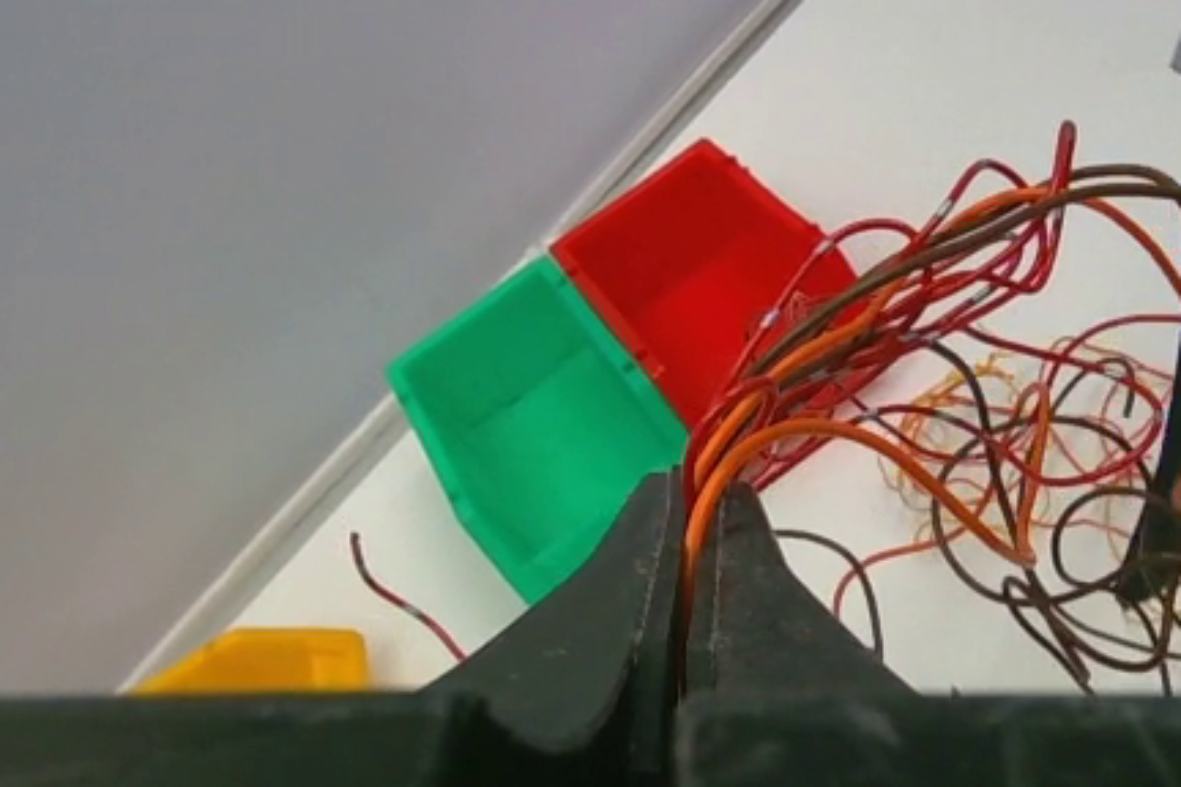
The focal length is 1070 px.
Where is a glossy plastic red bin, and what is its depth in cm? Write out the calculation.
Pixel: (695, 252)
Edges: (640, 185), (754, 328)
Span in pixels = sqrt((754 - 640)**2 + (328 - 185)**2) = 183 px
Physical span ~ 11.1 cm
Depth = focal length * physical span / span in pixels = 1070 * 11.1 / 183 = 64.9 cm
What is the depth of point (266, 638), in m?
0.56
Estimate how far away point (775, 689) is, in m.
0.07
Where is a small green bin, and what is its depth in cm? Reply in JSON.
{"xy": [537, 419], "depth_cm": 67.1}
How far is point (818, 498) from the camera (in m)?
0.57
